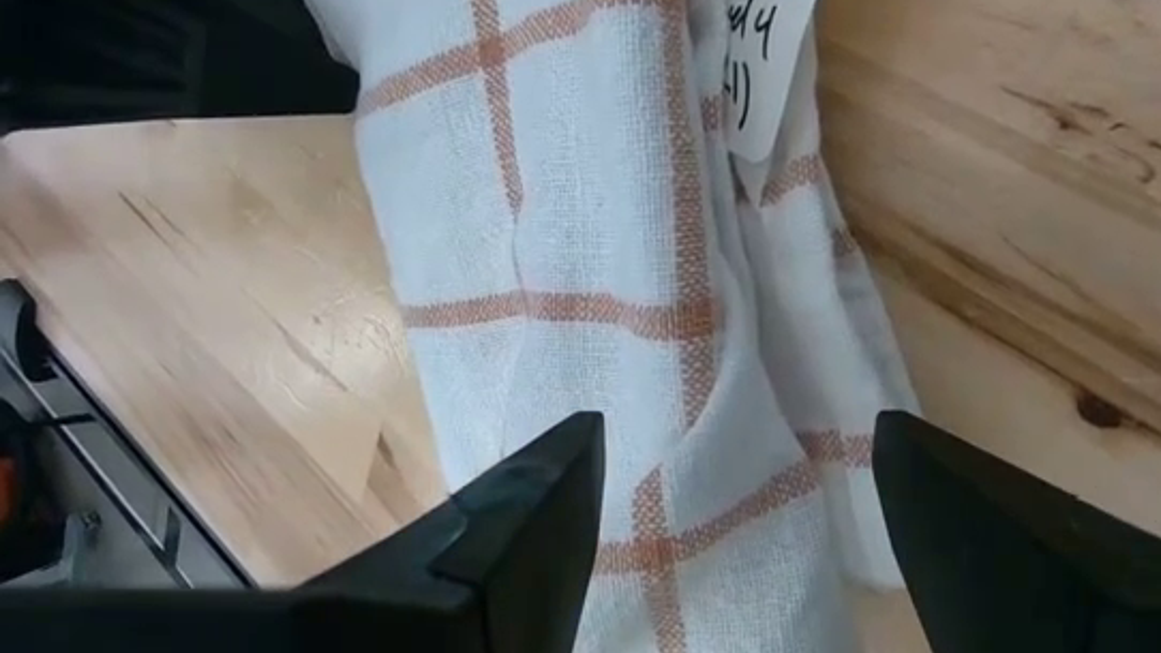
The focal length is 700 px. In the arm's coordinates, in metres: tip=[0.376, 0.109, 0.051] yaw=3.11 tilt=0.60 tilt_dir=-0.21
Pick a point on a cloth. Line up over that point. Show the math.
Cloth: at (740, 527)
Where the gripper would land: (834, 380)
Offset right in the picture: about -0.008 m
Offset up in the picture: about -0.025 m
Picture right, in the arm's axes = (cos(yaw), sin(yaw)) = (cos(3.11), sin(3.11)) = (-1.000, 0.032)
Picture up, in the arm's axes = (-sin(yaw), cos(yaw)) = (-0.032, -1.000)
Move = offset right * picture right + offset up * picture up = -0.008 * (-1.000, 0.032) + (-0.025) * (-0.032, -1.000) = (0.009, 0.025) m
New position = tip + move = (0.376, 0.109) + (0.009, 0.025) = (0.385, 0.134) m
Distance to move = sqrt(0.009^2 + 0.025^2) = 0.027 m
Lined up before the move (within 0.02 m)? 0.027 >= 0.02, so no
